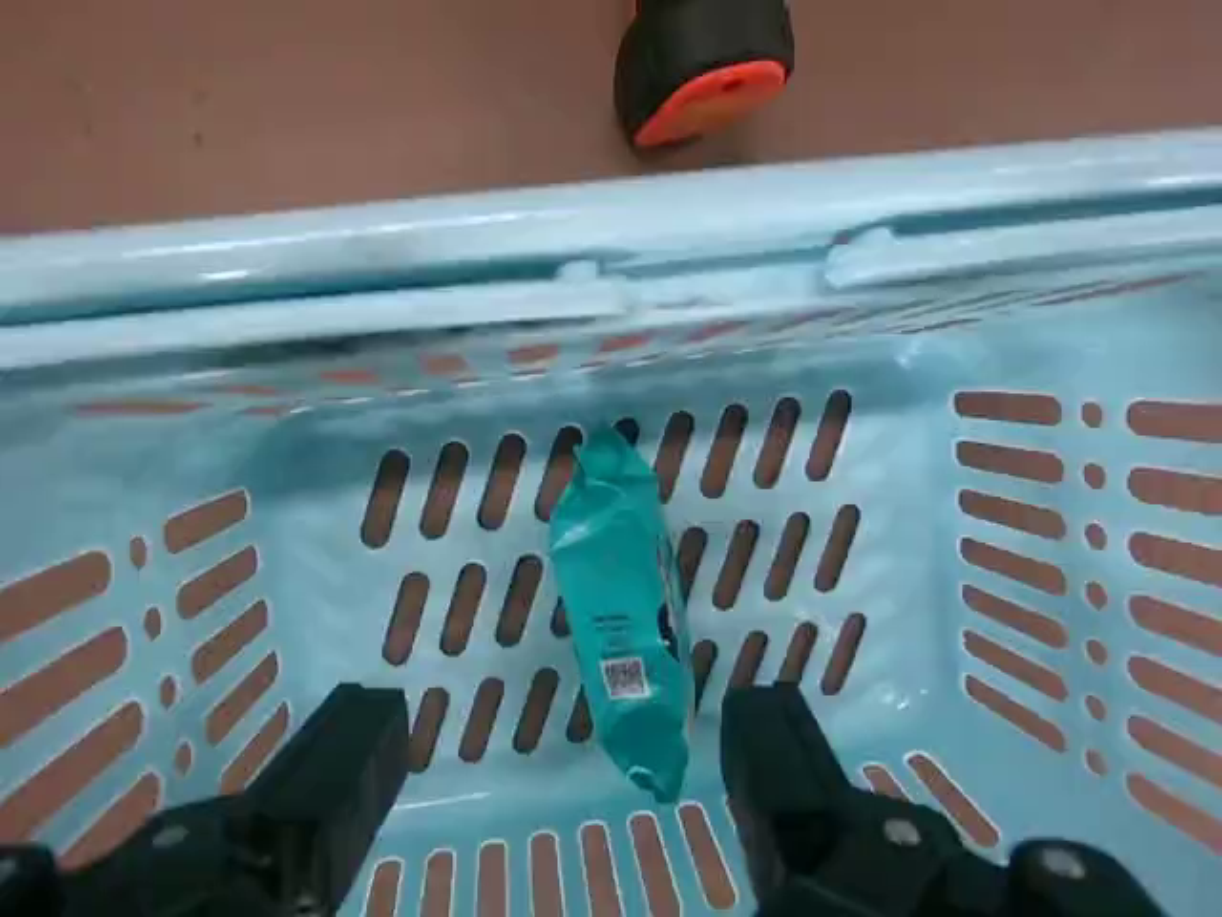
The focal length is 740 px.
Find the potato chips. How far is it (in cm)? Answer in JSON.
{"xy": [623, 640], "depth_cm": 25.0}
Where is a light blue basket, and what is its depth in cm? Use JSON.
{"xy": [571, 228], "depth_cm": 9.9}
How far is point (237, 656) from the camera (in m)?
0.23
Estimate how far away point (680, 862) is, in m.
0.26
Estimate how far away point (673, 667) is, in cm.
24.9
